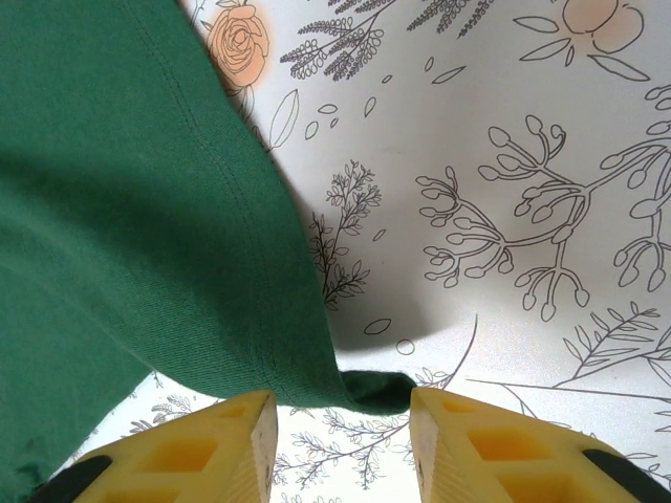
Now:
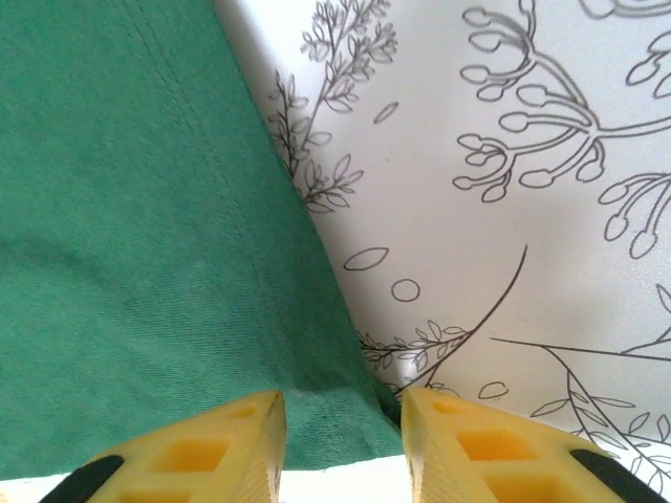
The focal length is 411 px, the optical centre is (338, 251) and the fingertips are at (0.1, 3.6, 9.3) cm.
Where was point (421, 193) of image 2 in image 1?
[407, 283]
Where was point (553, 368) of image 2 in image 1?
[510, 399]
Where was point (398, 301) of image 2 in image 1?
[402, 354]
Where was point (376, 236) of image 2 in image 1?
[382, 311]
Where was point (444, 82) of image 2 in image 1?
[410, 216]
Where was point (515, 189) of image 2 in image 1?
[463, 279]
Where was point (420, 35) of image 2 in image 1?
[393, 191]
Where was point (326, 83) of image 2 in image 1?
[342, 218]
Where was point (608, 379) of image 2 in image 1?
[549, 407]
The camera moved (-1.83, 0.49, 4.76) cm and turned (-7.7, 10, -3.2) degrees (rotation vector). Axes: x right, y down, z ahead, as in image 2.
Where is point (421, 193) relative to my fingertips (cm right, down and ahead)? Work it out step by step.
In image 1: (407, 283)
Lens distortion: small
Without the rotation = (407, 283) rotated by (7.7, -10, 3.2) degrees = (334, 229)
Shift in x = 334 - 421 = -87 px
Pixels from centre = 334 - 338 = -4 px
Depth = (focal length * move right - pixels from centre * move ahead) / shift = (411 * (-1.83) - (-4) * 4.76) / (-87) = (-752.13 - (-19.04)) / (-87) = -733.09 / (-87) = 8.4 cm
Right of the camera = (x - centre x) * depth / focal length = (421 - 338) * 8.4 / 411 = 1.7 cm
Down from the camera = (y - centre y) * depth / focal length = (193 - 251) * 8.4 / 411 = -1.2 cm
Offset = (right, down, depth) - fingertips = (1.7, -1.2, 8.4) - (0.1, 3.6, 9.3) = (1.6, -4.8, -0.9) cm
Between the fingers? no
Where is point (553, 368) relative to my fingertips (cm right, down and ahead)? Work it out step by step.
In image 1: (510, 399)
Lens distortion: small
Without the rotation = (510, 399) rotated by (7.7, -10, 3.2) degrees = (420, 340)
Shift in x = 420 - 553 = -133 px
Pixels from centre = 420 - 338 = 82 px
Depth = (focal length * move right - pixels from centre * move ahead) / shift = (411 * (-1.83) - 82 * 4.76) / (-133) = (-752.13 - 390.32) / (-133) = -1142.45 / (-133) = 8.6 cm
Right of the camera = (x - centre x) * depth / focal length = (553 - 338) * 8.6 / 411 = 4.5 cm
Down from the camera = (y - centre y) * depth / focal length = (368 - 251) * 8.6 / 411 = 2.4 cm
Offset = (right, down, depth) - fingertips = (4.5, 2.4, 8.6) - (0.1, 3.6, 9.3) = (4.4, -1.2, -0.7) cm
Between the fingers? maybe
